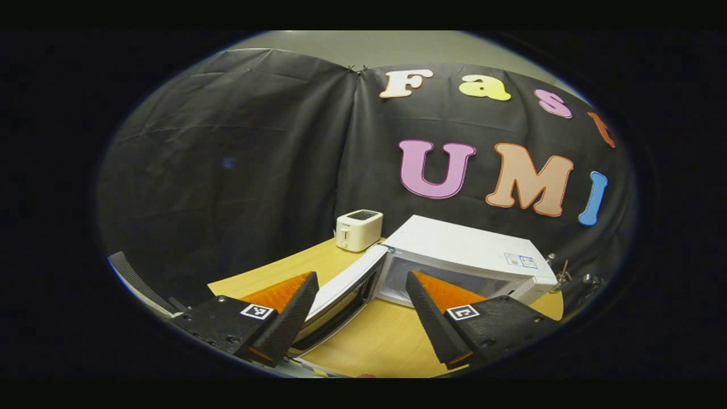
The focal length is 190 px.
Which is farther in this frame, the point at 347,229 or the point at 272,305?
the point at 347,229

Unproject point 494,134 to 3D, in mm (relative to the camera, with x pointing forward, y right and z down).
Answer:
(514, 504, -318)

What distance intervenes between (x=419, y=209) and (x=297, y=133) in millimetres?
653

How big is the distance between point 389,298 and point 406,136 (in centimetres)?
69.7

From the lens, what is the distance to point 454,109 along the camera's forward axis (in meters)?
0.579

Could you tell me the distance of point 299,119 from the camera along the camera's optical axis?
27.37 inches

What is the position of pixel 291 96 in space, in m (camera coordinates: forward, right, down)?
(0.623, -0.328, -0.567)

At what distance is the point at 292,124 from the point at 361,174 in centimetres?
43.5

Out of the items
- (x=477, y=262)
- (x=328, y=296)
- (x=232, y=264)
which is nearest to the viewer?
(x=328, y=296)

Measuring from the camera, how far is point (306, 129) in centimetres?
73.2

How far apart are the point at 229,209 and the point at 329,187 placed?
0.530 metres

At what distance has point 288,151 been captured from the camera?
2.315 ft

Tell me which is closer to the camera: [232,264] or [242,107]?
[242,107]

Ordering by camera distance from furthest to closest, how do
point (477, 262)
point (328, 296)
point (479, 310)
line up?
point (477, 262)
point (328, 296)
point (479, 310)

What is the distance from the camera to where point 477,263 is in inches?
10.84

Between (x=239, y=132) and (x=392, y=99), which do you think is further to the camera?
(x=392, y=99)

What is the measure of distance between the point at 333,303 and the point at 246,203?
2.085 ft

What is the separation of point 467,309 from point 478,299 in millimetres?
25

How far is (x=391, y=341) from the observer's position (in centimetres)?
29.3

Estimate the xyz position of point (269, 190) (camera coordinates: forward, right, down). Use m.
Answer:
(0.693, -0.403, -0.080)

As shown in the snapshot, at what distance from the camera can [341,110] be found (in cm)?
85.0

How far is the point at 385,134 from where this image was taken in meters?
0.792

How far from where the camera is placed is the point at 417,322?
0.348 meters
